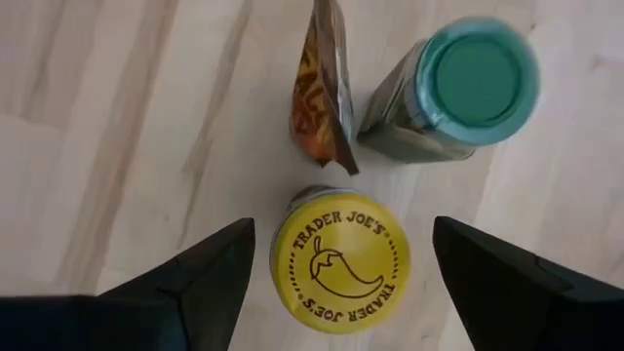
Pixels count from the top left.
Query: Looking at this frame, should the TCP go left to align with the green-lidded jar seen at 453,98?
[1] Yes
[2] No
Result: [2]
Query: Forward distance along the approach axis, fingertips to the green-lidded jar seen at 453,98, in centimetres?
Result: 1.6 centimetres.
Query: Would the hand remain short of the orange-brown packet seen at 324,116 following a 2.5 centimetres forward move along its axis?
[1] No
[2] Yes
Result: [1]
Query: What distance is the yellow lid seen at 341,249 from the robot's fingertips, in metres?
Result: 0.007 metres.
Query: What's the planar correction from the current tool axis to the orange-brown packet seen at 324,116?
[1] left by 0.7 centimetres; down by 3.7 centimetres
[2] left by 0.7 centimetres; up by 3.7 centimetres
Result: [2]
